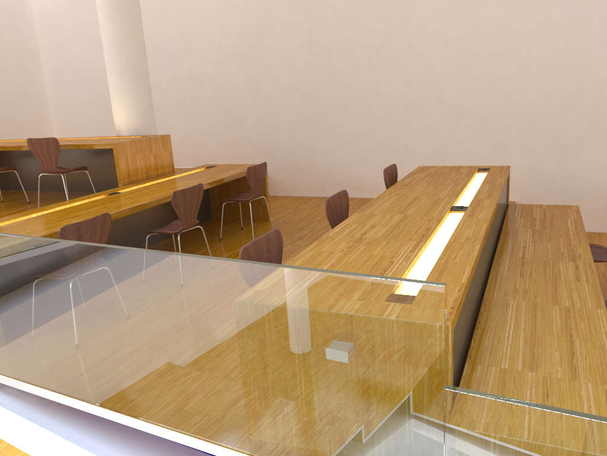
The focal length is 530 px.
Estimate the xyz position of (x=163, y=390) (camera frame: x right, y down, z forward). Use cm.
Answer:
(-57, 66, 213)

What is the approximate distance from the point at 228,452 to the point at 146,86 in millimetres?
4424

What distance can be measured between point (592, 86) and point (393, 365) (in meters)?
4.82

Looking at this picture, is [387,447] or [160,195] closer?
[387,447]

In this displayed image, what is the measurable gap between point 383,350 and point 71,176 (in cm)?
526

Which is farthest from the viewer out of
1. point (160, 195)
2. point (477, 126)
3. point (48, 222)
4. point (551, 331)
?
point (477, 126)

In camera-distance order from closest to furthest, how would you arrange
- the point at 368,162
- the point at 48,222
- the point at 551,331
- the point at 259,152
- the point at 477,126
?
1. the point at 551,331
2. the point at 48,222
3. the point at 477,126
4. the point at 368,162
5. the point at 259,152

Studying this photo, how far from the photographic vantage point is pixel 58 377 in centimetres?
247

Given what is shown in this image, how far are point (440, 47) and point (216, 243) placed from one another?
3210 millimetres

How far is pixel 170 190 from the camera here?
4284 mm

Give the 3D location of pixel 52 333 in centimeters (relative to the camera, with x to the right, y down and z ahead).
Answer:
(-115, 48, 240)

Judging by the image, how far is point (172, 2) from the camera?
6.87 meters

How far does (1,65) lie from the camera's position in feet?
24.5

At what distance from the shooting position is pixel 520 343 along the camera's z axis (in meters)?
2.09

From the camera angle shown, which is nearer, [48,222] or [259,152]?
[48,222]

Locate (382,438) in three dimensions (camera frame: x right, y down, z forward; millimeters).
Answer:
(251, 671, 1678)

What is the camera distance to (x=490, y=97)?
562 cm

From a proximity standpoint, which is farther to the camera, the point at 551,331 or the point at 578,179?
the point at 578,179

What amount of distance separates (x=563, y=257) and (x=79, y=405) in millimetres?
2687

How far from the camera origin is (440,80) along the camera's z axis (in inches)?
228

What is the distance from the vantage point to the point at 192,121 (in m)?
7.21

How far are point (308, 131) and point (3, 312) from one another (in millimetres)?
4581

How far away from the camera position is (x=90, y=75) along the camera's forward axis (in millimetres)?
7721
